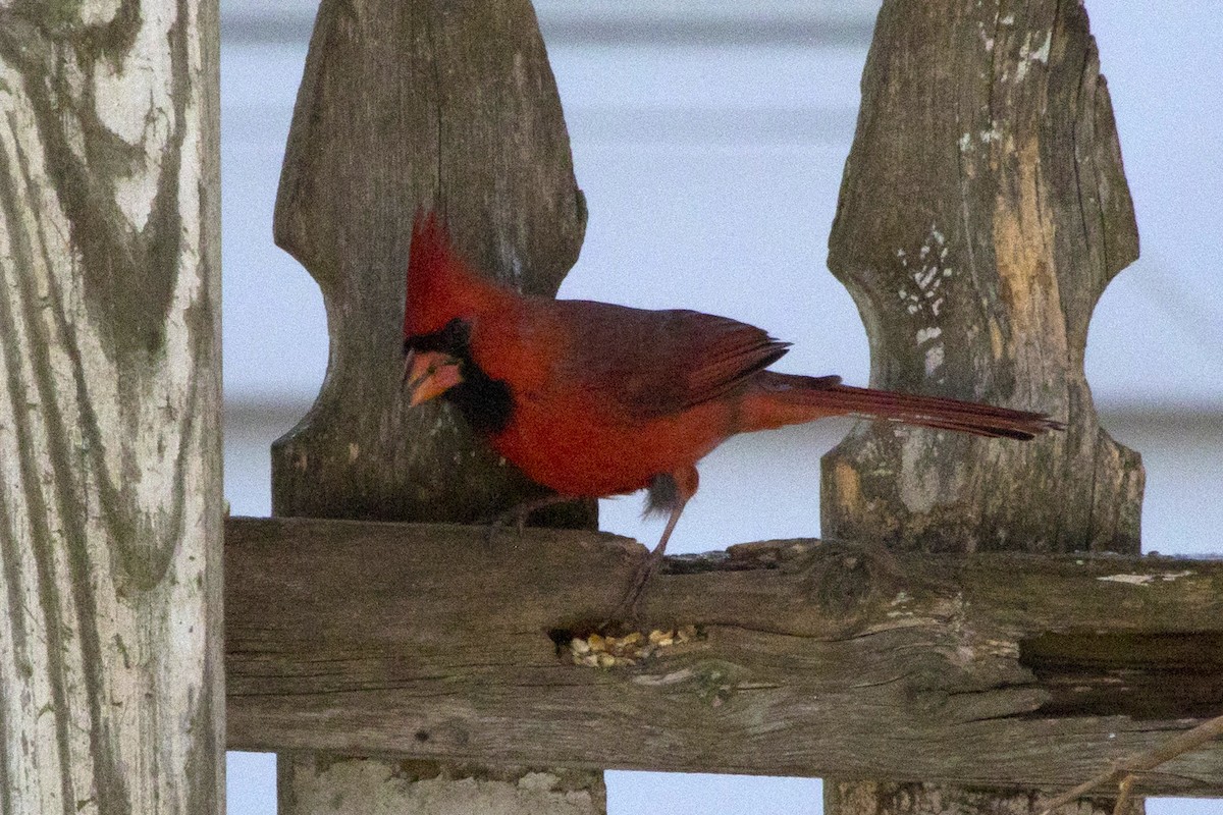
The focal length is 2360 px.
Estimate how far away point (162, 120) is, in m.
0.518
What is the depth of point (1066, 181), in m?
0.673
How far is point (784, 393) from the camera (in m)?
0.782
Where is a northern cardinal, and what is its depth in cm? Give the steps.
Pixel: (619, 385)
Endpoints: (404, 346), (1059, 424)
Apparent size = sqrt((1059 - 404)^2 + (424 - 346)^2) = 660 px
Physical size: about 20.5 cm
Distance = focal length * physical size / apparent size = 2360 * 20.5 / 660 = 73.3 cm
